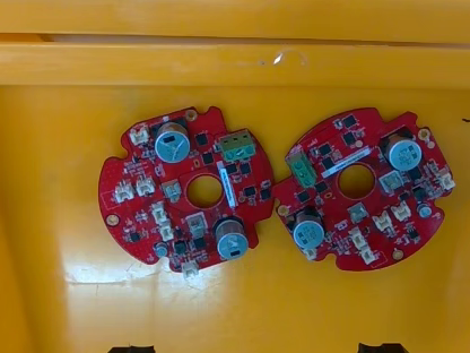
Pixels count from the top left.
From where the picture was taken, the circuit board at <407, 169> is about twenty-two centimetres away.
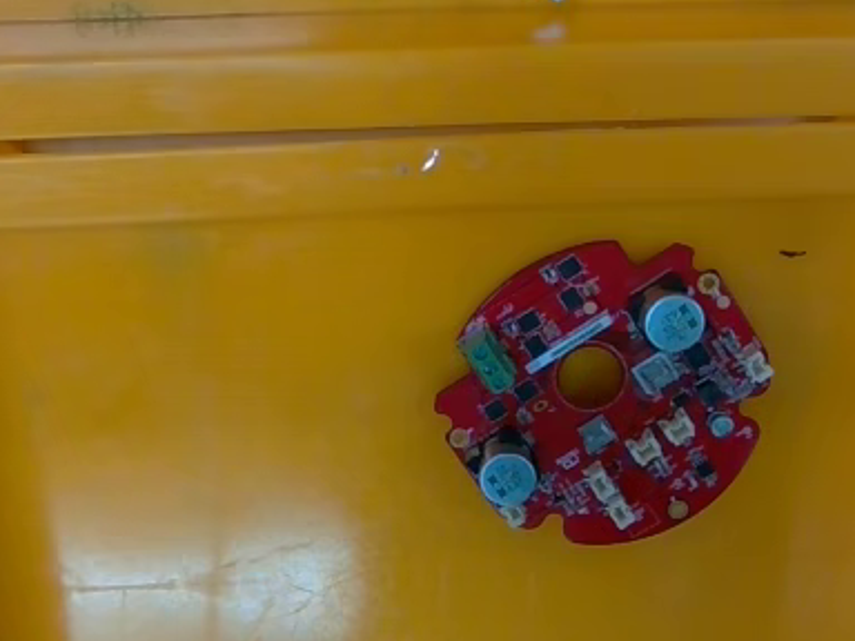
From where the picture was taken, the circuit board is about twenty-five centimetres away.
